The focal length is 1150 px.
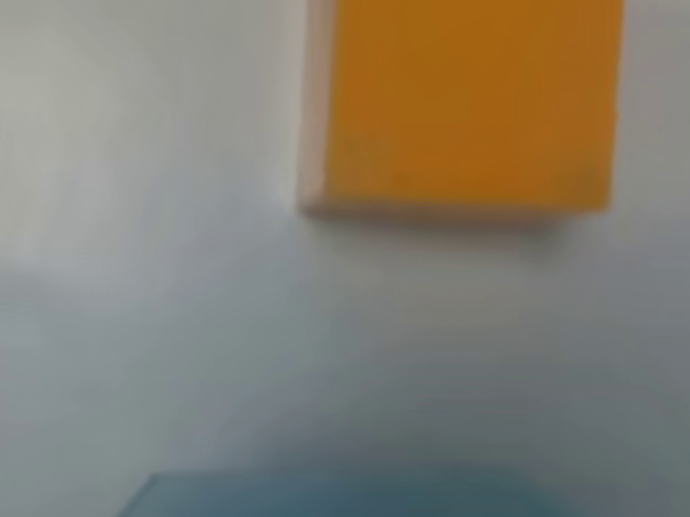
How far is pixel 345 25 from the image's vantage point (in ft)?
0.526

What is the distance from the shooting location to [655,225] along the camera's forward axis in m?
0.216

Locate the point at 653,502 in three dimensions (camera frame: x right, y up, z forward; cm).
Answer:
(5.6, -4.5, 21.1)

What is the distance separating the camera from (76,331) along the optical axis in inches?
7.86

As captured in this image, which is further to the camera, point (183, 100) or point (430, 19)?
point (183, 100)

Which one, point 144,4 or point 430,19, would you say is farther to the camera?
point 144,4

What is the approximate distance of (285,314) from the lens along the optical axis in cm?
20.3

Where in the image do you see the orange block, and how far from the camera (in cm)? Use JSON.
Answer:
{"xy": [472, 55], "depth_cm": 16.3}

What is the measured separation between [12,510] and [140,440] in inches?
0.98

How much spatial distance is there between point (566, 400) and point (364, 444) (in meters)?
0.038

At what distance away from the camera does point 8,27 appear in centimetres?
20.1

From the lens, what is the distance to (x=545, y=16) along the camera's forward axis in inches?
6.49

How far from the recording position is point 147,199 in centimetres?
20.4

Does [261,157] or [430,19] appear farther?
[261,157]

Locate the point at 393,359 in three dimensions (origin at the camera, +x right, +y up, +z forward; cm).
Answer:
(0.9, -1.8, 20.5)

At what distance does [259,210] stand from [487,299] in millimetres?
44

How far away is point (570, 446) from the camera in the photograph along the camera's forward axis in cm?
20.9

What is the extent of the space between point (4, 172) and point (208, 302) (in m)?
0.042
